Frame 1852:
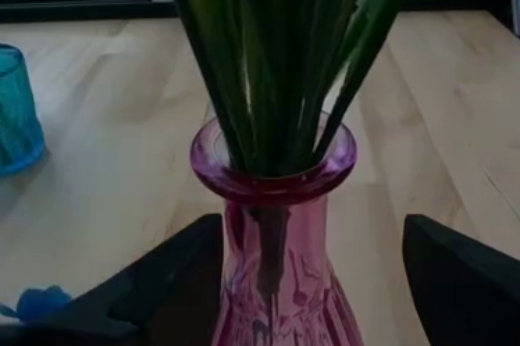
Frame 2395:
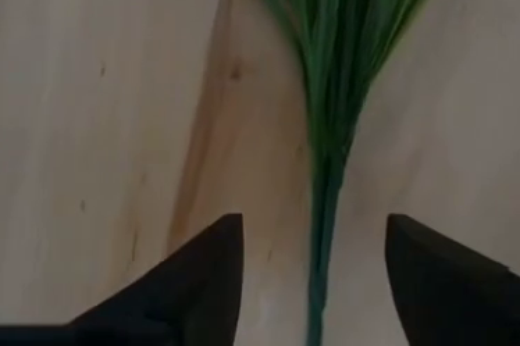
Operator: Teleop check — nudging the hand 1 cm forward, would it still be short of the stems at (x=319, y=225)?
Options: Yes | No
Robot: Yes
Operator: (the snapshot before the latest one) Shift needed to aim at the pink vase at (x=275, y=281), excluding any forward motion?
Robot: 1.1 cm left, 1.0 cm down
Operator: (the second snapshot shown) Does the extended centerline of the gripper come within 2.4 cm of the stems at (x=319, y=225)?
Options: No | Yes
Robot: Yes
